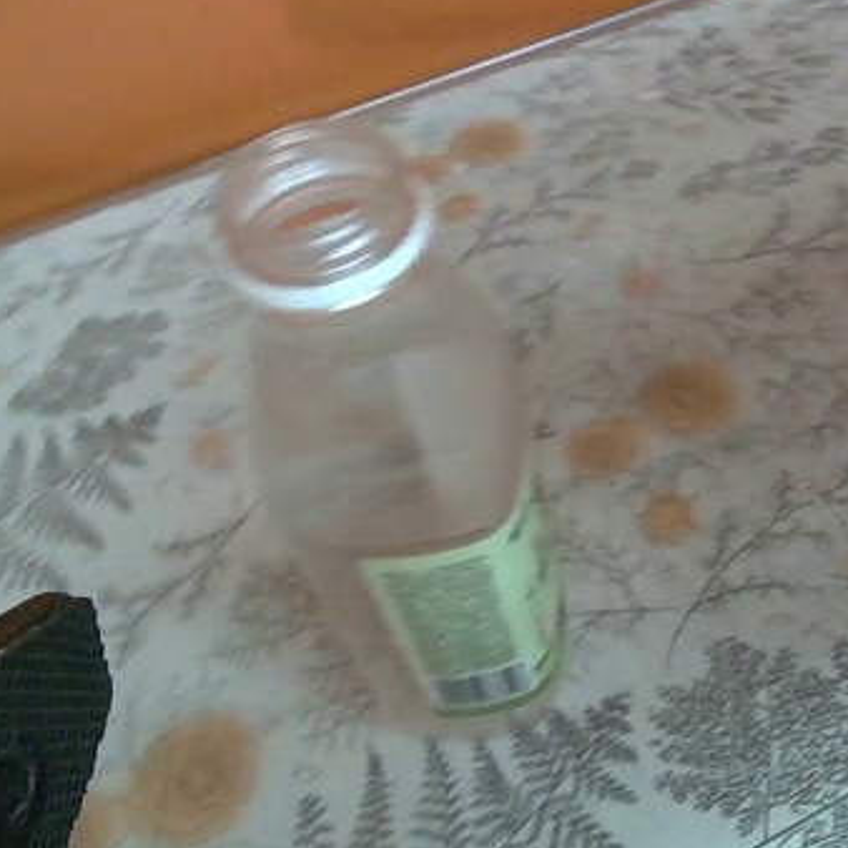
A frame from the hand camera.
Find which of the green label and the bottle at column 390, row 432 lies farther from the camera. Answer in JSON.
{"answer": "green label"}
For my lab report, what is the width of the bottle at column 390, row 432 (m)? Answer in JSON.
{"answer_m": 0.062}
